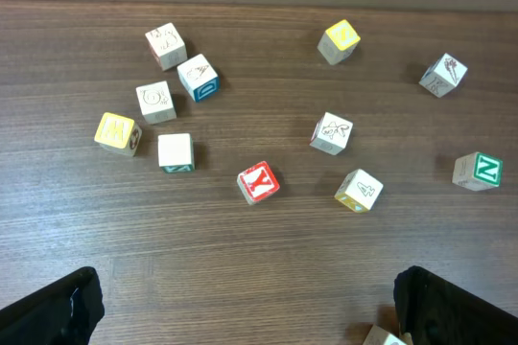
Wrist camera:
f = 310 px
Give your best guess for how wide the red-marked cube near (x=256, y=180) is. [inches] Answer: Best guess: 1.3 in.
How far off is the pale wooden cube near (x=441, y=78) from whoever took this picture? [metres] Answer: 0.339 m.
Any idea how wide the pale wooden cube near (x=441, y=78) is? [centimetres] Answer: Looks like 3.5 cm.
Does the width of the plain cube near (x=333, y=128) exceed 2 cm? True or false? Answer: true
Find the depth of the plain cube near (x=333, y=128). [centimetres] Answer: It's 31.1 cm away.
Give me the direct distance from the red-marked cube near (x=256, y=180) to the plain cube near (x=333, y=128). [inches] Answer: That's roughly 3.7 in.
